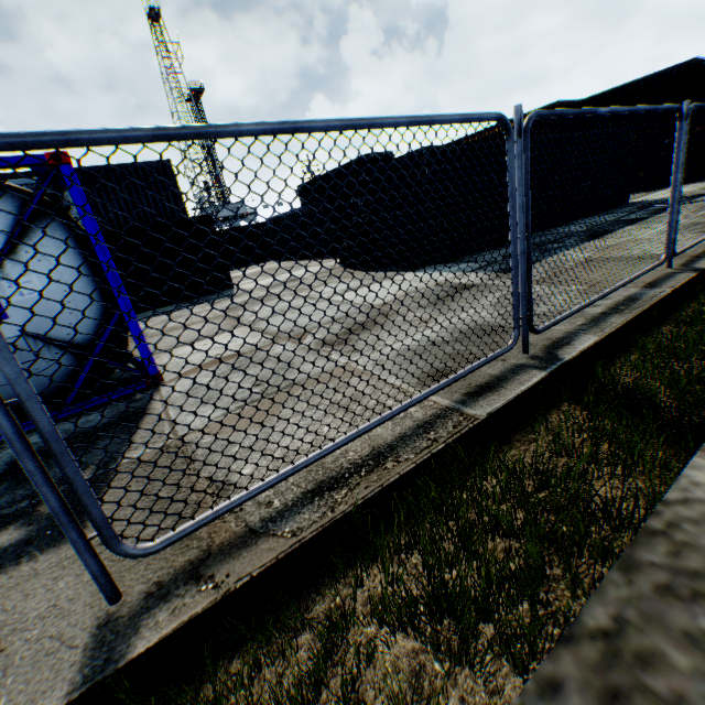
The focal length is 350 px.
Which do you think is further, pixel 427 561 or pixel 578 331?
pixel 578 331

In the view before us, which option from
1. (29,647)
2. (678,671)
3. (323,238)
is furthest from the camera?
(323,238)

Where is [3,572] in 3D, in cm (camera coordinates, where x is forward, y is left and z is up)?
(223, 220, -139)

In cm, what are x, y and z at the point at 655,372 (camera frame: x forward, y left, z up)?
(313, -269, -18)

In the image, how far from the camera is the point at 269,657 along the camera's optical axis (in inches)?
62.1

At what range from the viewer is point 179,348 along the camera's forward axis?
681 cm

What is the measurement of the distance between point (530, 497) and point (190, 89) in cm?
7186

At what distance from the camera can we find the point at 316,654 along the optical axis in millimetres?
1486

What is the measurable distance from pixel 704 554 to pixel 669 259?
6.07 metres

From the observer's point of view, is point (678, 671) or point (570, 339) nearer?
point (678, 671)

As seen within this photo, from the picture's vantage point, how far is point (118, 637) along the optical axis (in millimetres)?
1687

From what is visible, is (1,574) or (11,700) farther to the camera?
(1,574)

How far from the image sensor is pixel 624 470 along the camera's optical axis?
2.13 meters

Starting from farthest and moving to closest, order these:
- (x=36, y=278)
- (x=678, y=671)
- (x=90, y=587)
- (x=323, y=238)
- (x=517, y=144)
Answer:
(x=323, y=238)
(x=36, y=278)
(x=517, y=144)
(x=90, y=587)
(x=678, y=671)

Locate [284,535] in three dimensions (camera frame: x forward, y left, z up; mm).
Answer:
(2059, 396, -1071)

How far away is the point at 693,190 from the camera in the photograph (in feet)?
49.8

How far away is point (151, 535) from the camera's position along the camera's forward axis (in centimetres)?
227

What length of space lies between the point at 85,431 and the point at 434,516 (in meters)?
4.03

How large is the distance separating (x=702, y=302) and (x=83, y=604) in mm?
6490

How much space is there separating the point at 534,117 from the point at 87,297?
214 inches

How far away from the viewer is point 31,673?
1.61 metres

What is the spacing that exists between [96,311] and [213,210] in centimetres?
5784

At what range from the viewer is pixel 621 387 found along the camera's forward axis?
2803 millimetres
